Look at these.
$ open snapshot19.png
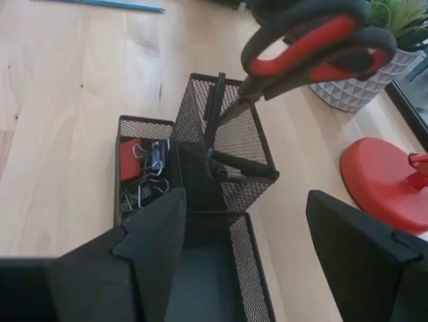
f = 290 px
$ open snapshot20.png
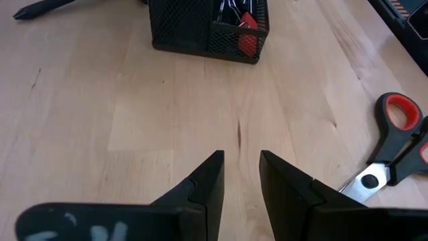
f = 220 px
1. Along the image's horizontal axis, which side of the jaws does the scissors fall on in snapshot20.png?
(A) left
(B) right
(B) right
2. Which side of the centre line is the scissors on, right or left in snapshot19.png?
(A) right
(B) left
(A) right
